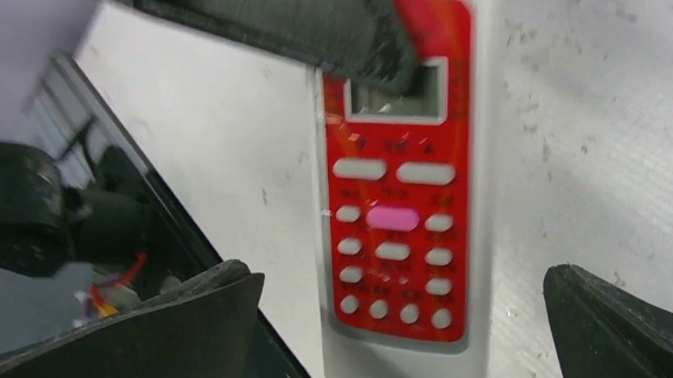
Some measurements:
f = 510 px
- Give me the depth of the remote control.
(a) 1 cm
(b) 3 cm
(c) 6 cm
(d) 14 cm
- (d)
